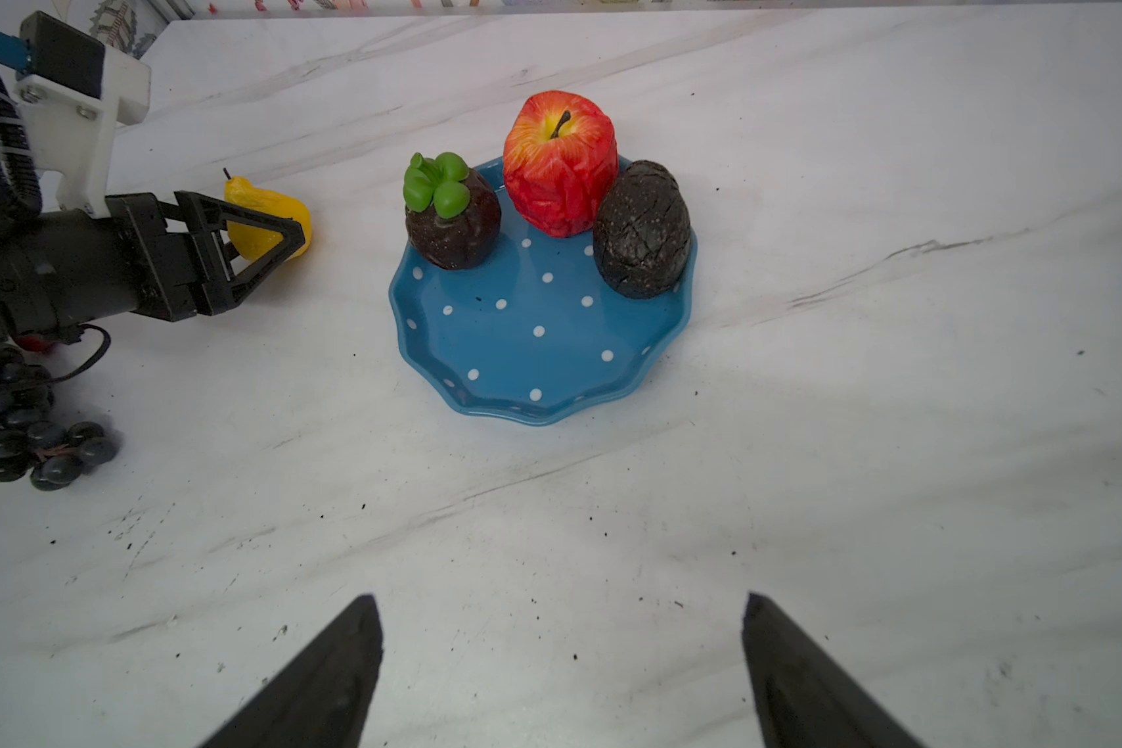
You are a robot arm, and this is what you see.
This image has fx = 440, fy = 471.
How wide is the dark green-topped fruit at column 450, row 198 from the gripper's point of view, in centimeters? Return JSON.
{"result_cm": 5.8}

How far is it from the red apple at column 559, row 146 over to the dark green-topped fruit at column 450, row 198, in centimeters? Return JSON.
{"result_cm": 6.9}

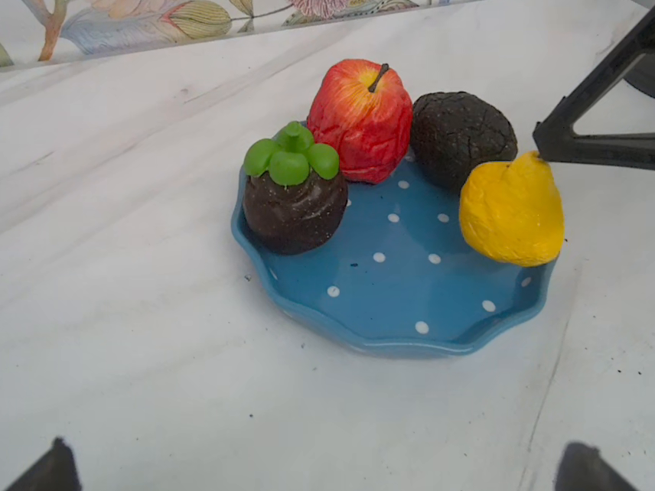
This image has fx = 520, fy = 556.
How wide is the red apple at column 360, row 114 from the gripper's point of view, in centimeters? Return JSON.
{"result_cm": 6.2}

How far is it from the yellow toy lemon at column 508, row 193 over to the shallow blue polka-dot fruit bowl at column 396, row 289, in centimeters? Return JSON.
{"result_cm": 7.7}

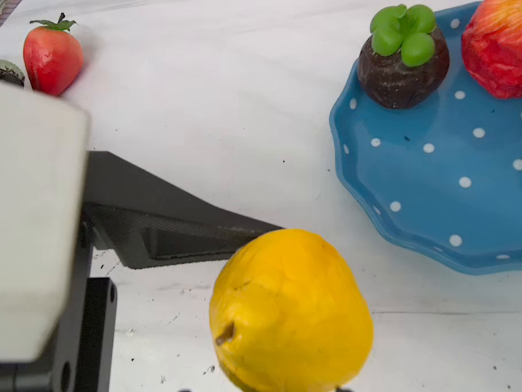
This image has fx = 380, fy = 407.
How far is it from the lemon at column 292, row 330 over to the dark green-topped fruit at column 403, row 55, in centimeters? Return JSON.
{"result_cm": 20.8}

